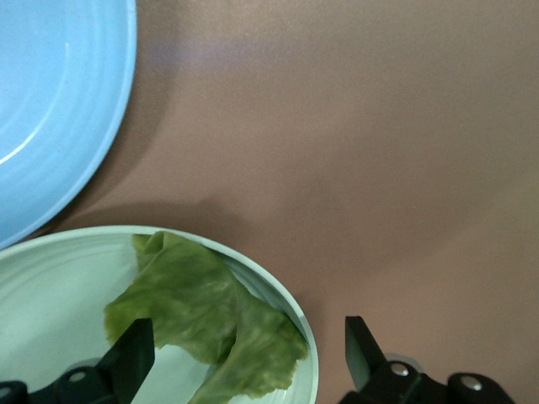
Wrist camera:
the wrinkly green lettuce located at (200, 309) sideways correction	2.1 centimeters to the left
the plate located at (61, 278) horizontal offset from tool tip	8.9 centimeters to the left
